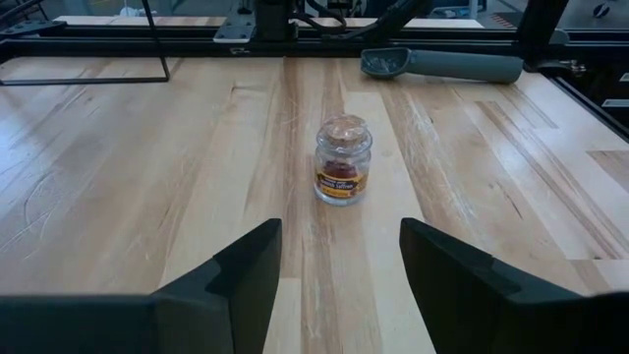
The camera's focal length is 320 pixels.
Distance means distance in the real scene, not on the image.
A straight line from the point at column 423, row 137 to the point at column 185, row 160 would be 22.8 centimetres long.
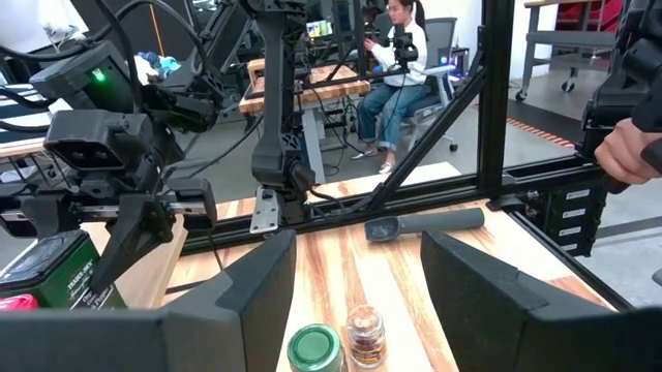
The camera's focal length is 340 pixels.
A straight line from the point at column 638, row 192 to the point at column 76, row 97 would be 243.5 centimetres long.
